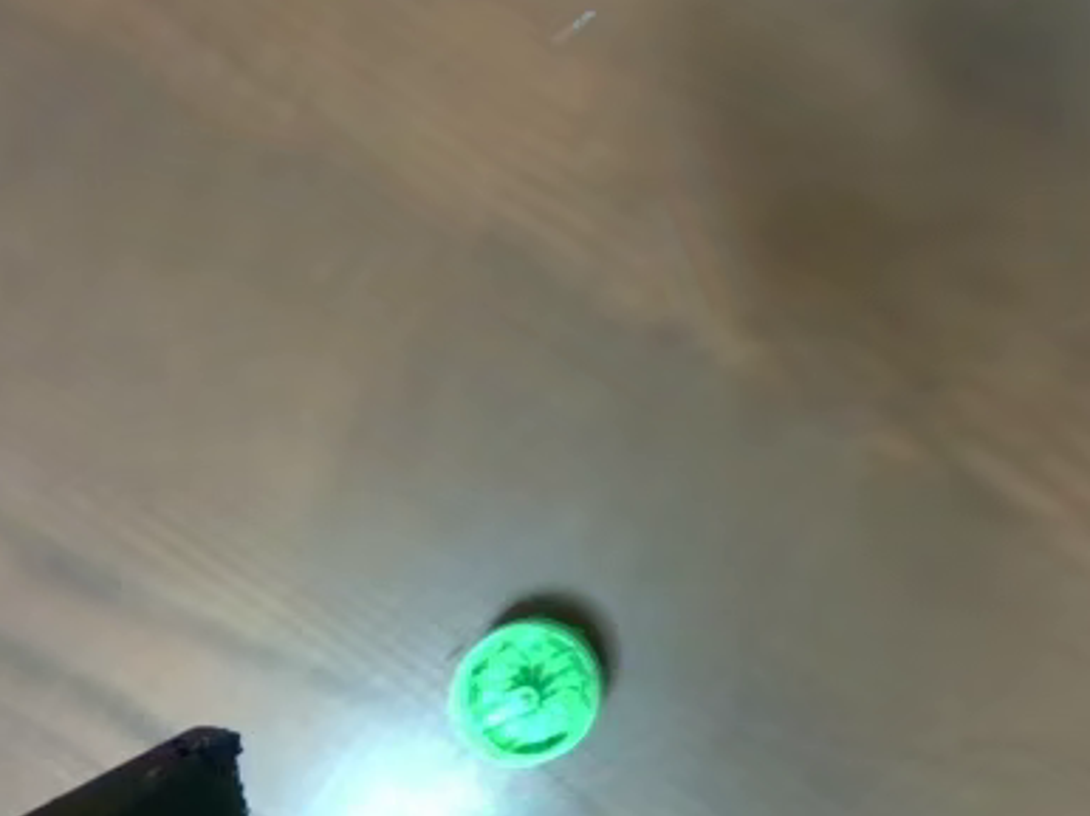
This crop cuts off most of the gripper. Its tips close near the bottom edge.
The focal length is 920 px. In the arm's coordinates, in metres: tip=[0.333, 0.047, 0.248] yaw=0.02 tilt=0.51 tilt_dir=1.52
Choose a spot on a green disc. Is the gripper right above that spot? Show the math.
Green disc: at (529, 676)
Where the gripper would land: (642, 580)
Error right in the picture ≈ -0.041 m
Error up in the picture ≈ -0.033 m
Picture right, in the arm's axes = (cos(yaw), sin(yaw)) = (cos(0.02), sin(0.02)) = (1.000, 0.020)
Picture up, in the arm's axes = (-sin(yaw), cos(yaw)) = (-0.020, 1.000)
Move = error right × picture right + error up × picture up = -0.041 × (1.000, 0.020) + (-0.033) × (-0.020, 1.000) = (-0.040, -0.034) m
Goal = tip + move = (0.333, 0.047) + (-0.040, -0.034) = (0.293, 0.013) m
Distance to move = √((-0.040)² + (-0.034)²) = 0.052 m
Lined up (within 0.02 m)? 0.052 ≥ 0.02, so no
